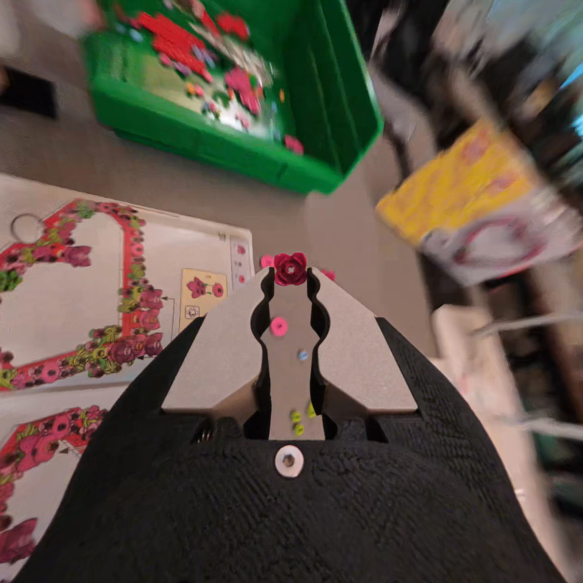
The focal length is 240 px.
**Estimate depth: the surface at (180, 44). Round it.**
About 10 in.

**Work out how far the surface at (480, 8) is from the surface at (180, 44). Round it.**
The distance is about 255 in.

**Depth estimate for the surface at (176, 377), please. Round it.**
3 in.

**What's the distance to the surface at (356, 139) from the camera position? Round it.**
It's about 9 in away.

**The surface at (131, 328) or the surface at (292, 219), which one's closer?**
The nearer one is the surface at (131, 328).

